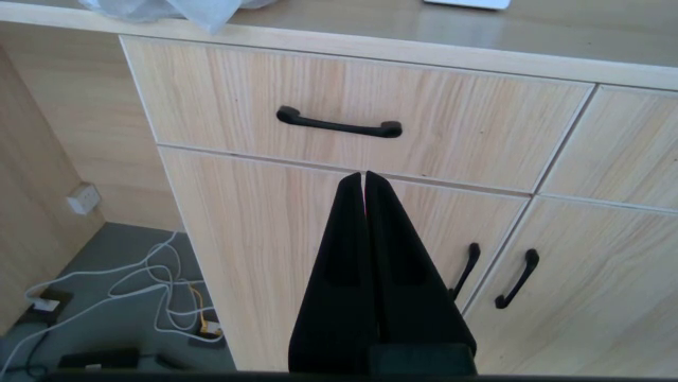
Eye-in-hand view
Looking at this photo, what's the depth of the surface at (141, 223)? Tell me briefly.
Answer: About 131.5cm from the camera.
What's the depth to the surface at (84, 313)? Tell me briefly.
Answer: Depth: 109.3cm.
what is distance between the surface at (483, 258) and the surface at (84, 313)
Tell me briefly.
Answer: About 121.6cm apart.
